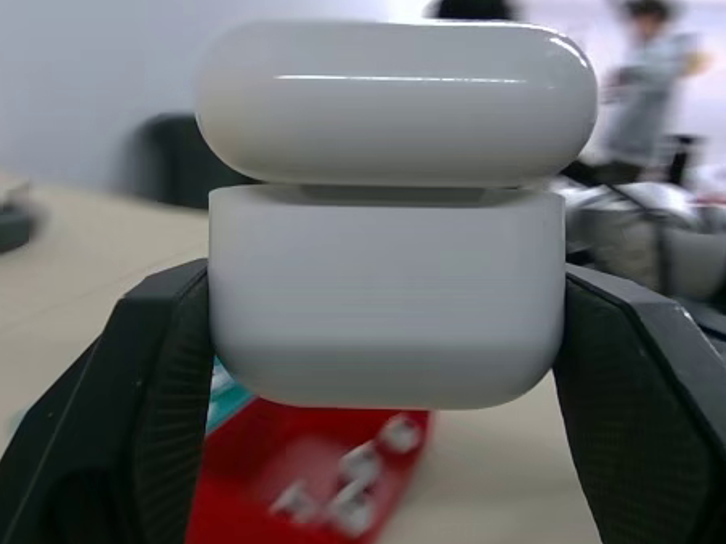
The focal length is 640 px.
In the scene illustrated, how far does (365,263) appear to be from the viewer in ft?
0.278

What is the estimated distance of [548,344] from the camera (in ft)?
0.283

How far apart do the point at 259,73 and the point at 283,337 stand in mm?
35

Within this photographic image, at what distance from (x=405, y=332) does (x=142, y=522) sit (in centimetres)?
3.9

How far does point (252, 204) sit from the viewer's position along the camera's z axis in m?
0.085

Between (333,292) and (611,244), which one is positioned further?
(611,244)

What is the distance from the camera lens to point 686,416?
0.205 ft

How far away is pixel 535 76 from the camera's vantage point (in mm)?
76

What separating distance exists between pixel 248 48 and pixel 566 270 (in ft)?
0.175

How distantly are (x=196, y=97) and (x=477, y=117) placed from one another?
0.036 m

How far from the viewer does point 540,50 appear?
7.8cm

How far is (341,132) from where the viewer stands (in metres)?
0.077

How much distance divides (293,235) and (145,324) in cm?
2.2

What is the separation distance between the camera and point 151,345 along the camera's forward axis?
0.070m

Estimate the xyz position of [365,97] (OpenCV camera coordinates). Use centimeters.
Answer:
(0.0, -2.1, 7.6)

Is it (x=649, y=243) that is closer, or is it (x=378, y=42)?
(x=378, y=42)

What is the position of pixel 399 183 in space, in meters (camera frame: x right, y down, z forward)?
(0.005, -0.011, 0.082)

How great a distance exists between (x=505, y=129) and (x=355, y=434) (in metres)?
0.304

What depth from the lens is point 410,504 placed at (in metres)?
0.321

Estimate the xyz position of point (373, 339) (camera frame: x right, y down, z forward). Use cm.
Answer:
(0.1, 0.9, 8.6)
